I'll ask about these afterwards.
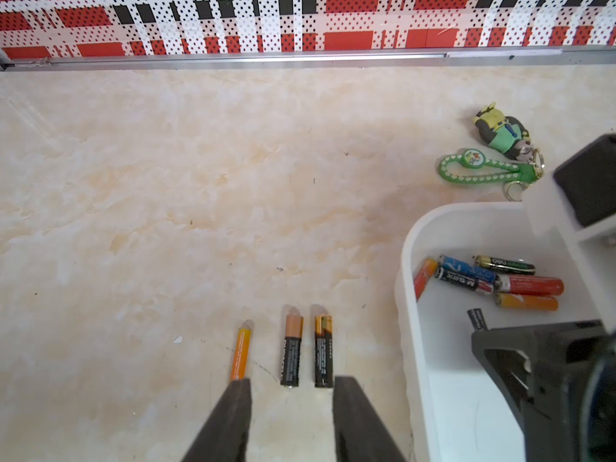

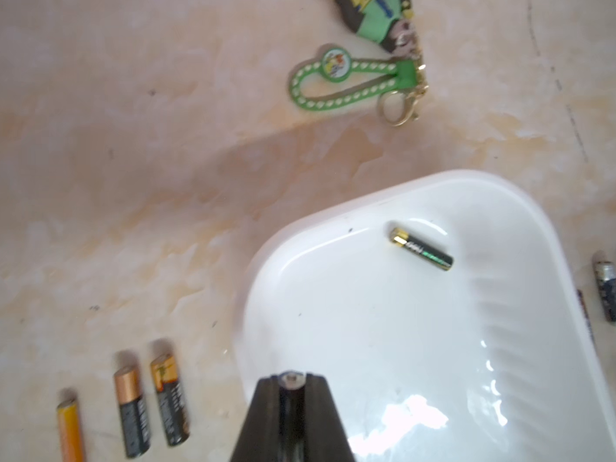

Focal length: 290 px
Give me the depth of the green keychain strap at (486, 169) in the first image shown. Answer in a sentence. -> Its depth is about 31.5 cm.
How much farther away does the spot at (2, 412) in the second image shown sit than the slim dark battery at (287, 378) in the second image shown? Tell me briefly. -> 8.5 cm.
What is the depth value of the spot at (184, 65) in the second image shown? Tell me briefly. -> Somewhere near 19.7 cm.
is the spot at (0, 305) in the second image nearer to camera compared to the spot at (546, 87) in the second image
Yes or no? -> Yes
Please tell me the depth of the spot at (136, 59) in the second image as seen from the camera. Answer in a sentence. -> It's about 19.2 cm away.
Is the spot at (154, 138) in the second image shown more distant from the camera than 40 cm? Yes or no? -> No
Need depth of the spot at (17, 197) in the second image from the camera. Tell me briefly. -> 18.0 cm or so.
